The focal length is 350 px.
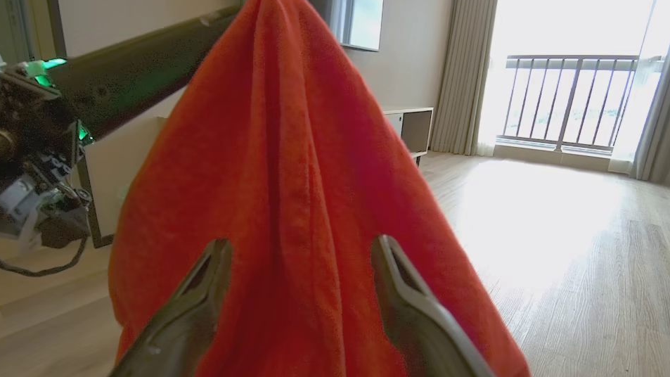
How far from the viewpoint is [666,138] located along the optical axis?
2778mm

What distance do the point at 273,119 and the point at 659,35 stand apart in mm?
3802

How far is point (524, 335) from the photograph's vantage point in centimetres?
99.5

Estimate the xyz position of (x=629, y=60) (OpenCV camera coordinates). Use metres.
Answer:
(2.329, -1.013, 2.928)

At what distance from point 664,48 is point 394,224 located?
3.77 meters

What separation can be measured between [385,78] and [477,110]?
1135 millimetres

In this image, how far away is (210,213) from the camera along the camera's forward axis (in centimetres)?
10.8

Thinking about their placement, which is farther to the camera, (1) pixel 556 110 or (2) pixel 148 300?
(1) pixel 556 110

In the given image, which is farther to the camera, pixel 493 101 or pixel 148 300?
pixel 493 101

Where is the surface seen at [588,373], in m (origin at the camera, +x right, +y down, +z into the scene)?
(0.610, 0.446, 0.879)

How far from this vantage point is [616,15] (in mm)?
2895

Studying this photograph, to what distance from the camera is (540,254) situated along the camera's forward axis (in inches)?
58.55

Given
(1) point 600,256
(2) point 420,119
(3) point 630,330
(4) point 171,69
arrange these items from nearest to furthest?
(4) point 171,69, (3) point 630,330, (1) point 600,256, (2) point 420,119

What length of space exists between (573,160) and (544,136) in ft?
1.06

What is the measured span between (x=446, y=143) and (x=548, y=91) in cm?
94.2

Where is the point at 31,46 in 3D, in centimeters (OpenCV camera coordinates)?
(-104.7, -49.3, 107.3)

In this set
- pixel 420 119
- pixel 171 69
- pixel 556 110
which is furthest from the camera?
pixel 556 110

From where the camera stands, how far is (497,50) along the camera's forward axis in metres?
3.24

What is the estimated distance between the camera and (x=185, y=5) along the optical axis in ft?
4.56

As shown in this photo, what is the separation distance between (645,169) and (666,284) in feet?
6.71

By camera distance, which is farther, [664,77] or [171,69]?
[664,77]

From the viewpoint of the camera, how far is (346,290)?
0.362ft

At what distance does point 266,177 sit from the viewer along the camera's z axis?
114mm
